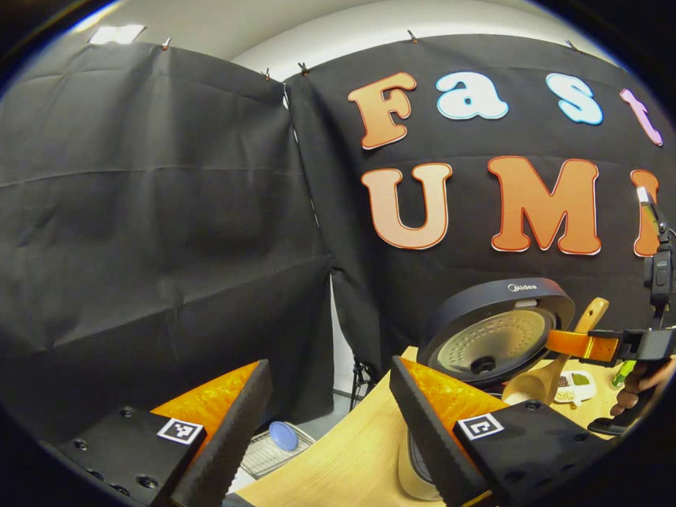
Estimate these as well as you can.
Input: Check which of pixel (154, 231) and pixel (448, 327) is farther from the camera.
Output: pixel (154, 231)
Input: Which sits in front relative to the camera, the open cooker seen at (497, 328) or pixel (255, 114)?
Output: open cooker seen at (497, 328)
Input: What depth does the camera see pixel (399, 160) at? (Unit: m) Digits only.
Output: 0.814
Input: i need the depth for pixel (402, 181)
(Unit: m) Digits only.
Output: 0.827
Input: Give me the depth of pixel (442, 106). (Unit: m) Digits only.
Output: 0.662
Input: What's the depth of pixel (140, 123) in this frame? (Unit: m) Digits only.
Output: 0.425
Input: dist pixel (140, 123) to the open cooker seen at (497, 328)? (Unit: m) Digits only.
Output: 0.895
